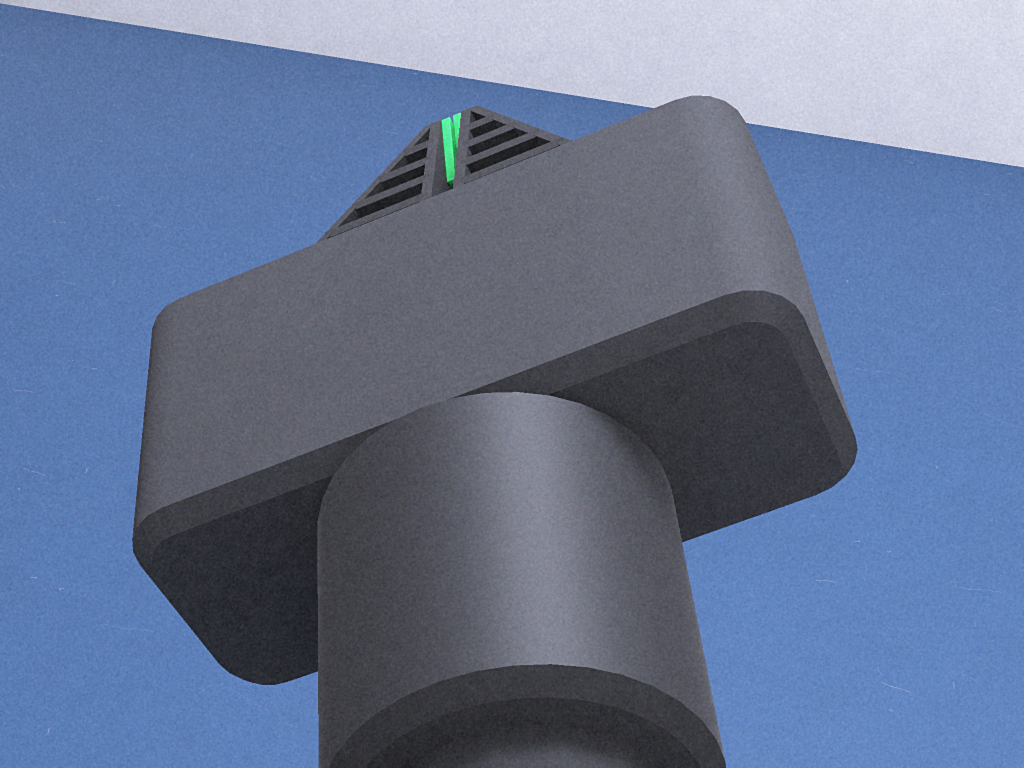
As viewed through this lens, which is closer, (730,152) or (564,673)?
(564,673)

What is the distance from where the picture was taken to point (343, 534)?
30.1cm

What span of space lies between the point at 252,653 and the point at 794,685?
1.356 m

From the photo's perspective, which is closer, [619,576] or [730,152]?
[619,576]

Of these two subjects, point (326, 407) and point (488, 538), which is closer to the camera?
point (488, 538)

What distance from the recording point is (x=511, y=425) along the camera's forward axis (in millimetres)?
300

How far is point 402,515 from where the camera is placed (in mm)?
292

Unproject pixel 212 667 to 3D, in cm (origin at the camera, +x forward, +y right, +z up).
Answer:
(166.5, -24.4, -23.1)

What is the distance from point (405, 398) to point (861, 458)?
165.8 centimetres

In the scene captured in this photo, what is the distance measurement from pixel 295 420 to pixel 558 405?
0.152 ft

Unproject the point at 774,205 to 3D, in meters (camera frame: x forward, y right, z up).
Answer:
(0.343, 0.044, 0.030)

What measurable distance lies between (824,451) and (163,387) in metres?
0.112

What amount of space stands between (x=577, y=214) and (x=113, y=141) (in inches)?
88.38

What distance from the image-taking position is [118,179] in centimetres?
241.9

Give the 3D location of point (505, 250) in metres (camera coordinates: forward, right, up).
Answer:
(0.336, -0.001, 0.022)

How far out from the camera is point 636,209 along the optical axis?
1.081 ft

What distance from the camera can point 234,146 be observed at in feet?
8.203

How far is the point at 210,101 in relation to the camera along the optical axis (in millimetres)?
2612

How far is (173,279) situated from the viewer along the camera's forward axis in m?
2.214

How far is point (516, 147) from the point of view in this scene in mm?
383

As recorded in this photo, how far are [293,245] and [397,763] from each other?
203.8cm
